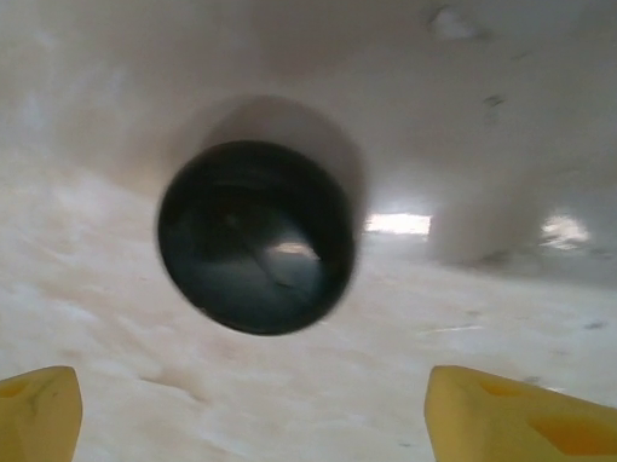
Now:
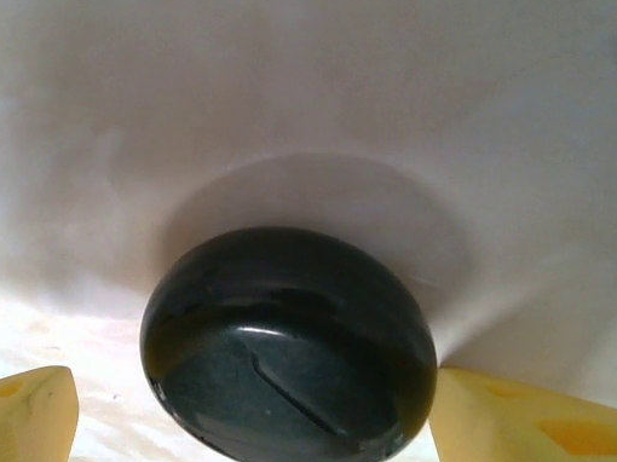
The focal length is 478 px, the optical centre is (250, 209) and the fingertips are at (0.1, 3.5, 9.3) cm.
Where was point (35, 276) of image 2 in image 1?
[60, 178]
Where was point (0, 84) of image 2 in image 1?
[53, 28]
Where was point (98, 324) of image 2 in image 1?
[101, 220]
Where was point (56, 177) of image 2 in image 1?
[82, 99]
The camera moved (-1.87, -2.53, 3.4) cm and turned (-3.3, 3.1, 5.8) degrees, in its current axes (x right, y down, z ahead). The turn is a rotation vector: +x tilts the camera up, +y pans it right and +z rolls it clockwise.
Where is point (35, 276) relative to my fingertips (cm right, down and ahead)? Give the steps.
Match in image 1: (60, 178)
Lens distortion: small
Without the rotation = (60, 178) rotated by (3.3, -3.1, -5.8) degrees = (25, 170)
Parallax in y = 170 - 276 = -106 px
Pixels from centre = 170 - 209 = -39 px
Depth = (focal length * move down - pixels from centre * move ahead) / parallax = (478 * (-2.53) - (-39) * 3.4) / (-106) = (-1209.34 - (-132.6)) / (-106) = -1076.74 / (-106) = 10.2 cm
Right of the camera = (x - centre x) * depth / focal length = (35 - 250) * 10.2 / 478 = -4.6 cm
Down from the camera = (y - centre y) * depth / focal length = (276 - 209) * 10.2 / 478 = 1.4 cm
Offset = (right, down, depth) - fingertips = (-4.6, 1.4, 10.2) - (0.1, 3.5, 9.3) = (-4.7, -2.1, 0.9) cm
Would the fingertips close on that exact spot? no
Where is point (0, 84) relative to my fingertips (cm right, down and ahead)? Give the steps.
Match in image 1: (53, 28)
Lens distortion: small
Without the rotation = (53, 28) rotated by (3.3, -3.1, -5.8) degrees = (-3, 14)
Parallax in y = 14 - 84 = -70 px
Pixels from centre = 14 - 209 = -195 px
Depth = (focal length * move down - pixels from centre * move ahead) / parallax = (478 * (-2.53) - (-195) * 3.4) / (-70) = (-1209.34 - (-663)) / (-70) = -546.34 / (-70) = 7.8 cm
Right of the camera = (x - centre x) * depth / focal length = (0 - 250) * 7.8 / 478 = -4.1 cm
Down from the camera = (y - centre y) * depth / focal length = (84 - 209) * 7.8 / 478 = -2.0 cm
Offset = (right, down, depth) - fingertips = (-4.1, -2.0, 7.8) - (0.1, 3.5, 9.3) = (-4.2, -5.5, -1.5) cm
Would the fingertips close on that exact spot? no
